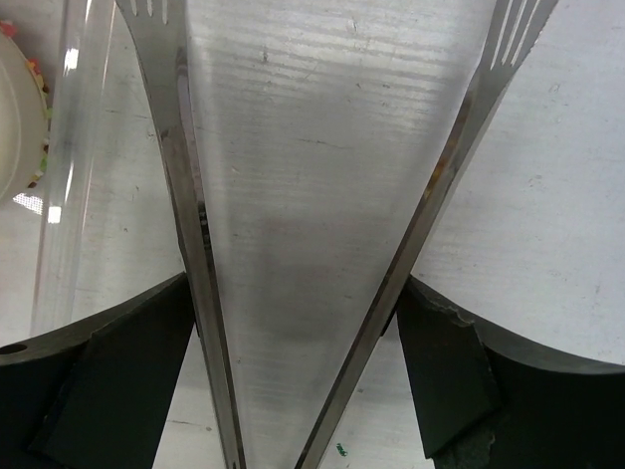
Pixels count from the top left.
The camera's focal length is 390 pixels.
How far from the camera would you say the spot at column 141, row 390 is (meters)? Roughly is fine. 0.10
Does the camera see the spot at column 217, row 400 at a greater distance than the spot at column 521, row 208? yes
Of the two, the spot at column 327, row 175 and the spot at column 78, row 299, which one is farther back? spot at column 78, row 299
